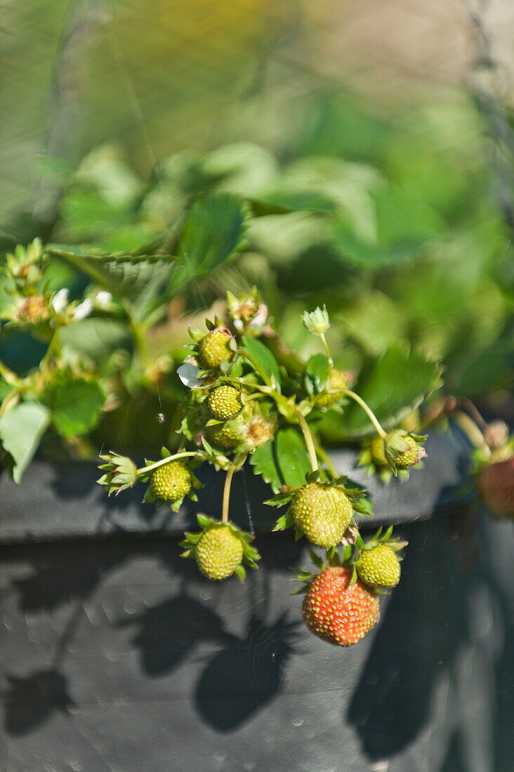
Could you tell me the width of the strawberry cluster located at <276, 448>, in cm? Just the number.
8.8

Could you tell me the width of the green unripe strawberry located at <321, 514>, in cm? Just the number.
2.0

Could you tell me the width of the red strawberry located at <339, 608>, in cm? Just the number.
2.4

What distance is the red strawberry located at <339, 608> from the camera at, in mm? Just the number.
299

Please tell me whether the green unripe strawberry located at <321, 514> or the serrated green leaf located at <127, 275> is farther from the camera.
serrated green leaf

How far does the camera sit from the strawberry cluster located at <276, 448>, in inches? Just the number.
12.7

